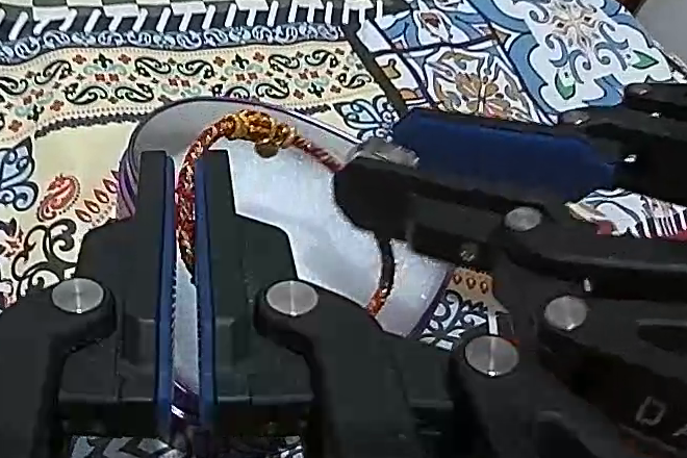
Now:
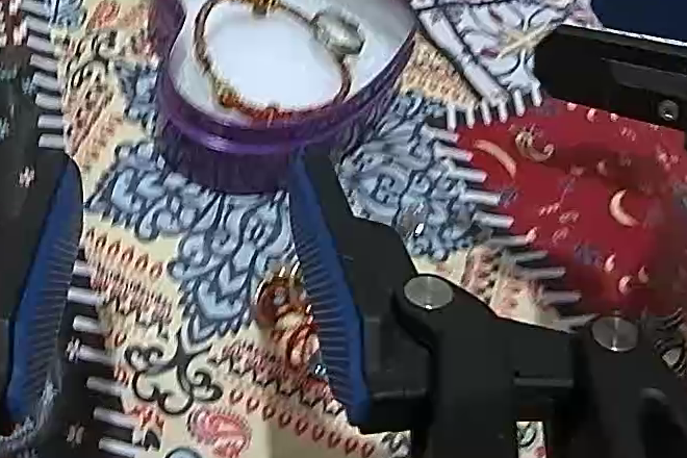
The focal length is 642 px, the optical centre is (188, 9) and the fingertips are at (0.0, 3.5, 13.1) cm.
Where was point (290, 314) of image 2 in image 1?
out of view
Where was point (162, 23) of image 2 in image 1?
[135, 207]
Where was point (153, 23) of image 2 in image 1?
[123, 209]
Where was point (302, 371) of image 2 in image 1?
out of view
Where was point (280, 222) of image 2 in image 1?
out of view
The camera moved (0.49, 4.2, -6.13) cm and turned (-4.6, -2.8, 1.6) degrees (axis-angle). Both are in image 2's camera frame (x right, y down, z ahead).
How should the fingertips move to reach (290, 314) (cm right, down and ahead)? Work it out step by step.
Match in image 1: out of view, so can't triangulate
Depth ≈ 17.3 cm
Right of the camera ≈ 3.0 cm
Down from the camera ≈ 9.0 cm
From the fingertips = (right, down, depth) − fingertips = (3.0, 9.0, 17.3) − (0.0, 3.5, 13.1) = (3.0, 5.5, 4.2) cm
Would closing now pinch that exact spot? no
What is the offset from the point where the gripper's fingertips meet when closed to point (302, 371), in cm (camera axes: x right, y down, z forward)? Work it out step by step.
Match in image 1: out of view, so can't triangulate
Depth ≈ 16.0 cm
Right of the camera ≈ 3.2 cm
Down from the camera ≈ 10.3 cm
From the fingertips = (right, down, depth) − fingertips = (3.2, 10.3, 16.0) − (0.0, 3.5, 13.1) = (3.2, 6.8, 2.9) cm
Would closing now pinch that exact spot? no
